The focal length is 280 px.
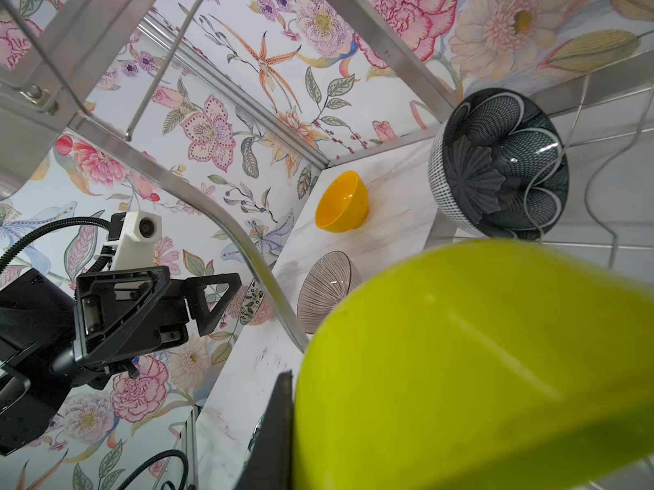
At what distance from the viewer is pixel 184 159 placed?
2.172 ft

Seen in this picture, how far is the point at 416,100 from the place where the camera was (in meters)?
0.47

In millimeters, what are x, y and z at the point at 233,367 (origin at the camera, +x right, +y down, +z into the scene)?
(-227, 271, 644)

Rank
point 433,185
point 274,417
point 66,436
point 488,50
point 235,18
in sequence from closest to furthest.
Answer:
point 274,417 → point 433,185 → point 488,50 → point 235,18 → point 66,436

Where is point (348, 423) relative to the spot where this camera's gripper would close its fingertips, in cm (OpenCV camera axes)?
(1.5, -1.3, -3.9)

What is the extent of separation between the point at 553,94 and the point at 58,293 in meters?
0.50

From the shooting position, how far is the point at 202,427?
0.63m

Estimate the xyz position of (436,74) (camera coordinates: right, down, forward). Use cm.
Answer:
(15.9, -23.6, 41.2)

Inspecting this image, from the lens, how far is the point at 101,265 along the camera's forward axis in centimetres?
28.0

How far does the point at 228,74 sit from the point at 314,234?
0.43 meters

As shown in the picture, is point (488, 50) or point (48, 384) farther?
point (488, 50)

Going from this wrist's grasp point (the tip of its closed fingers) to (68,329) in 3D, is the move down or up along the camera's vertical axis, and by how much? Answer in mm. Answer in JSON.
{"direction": "down", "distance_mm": 35}

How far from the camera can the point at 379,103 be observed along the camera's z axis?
51.6cm

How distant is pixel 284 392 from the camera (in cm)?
8.1

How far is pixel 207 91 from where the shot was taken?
2.188 ft

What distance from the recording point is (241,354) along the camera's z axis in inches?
25.18

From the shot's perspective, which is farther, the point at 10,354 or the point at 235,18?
the point at 235,18

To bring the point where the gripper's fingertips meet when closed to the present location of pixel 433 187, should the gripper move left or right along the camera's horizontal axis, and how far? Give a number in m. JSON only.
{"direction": "right", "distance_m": 0.093}

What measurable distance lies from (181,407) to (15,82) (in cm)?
82.0

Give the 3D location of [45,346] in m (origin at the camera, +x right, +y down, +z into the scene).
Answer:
(-0.278, 0.094, 0.246)

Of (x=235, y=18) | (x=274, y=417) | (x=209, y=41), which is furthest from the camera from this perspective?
(x=209, y=41)

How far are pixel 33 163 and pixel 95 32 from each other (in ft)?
0.23

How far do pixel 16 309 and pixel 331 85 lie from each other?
0.55 metres

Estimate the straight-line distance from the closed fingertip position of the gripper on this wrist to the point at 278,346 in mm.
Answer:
459

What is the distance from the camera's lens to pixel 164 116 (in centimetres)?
62.9

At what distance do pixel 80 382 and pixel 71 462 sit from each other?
0.61 m

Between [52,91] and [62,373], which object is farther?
[62,373]
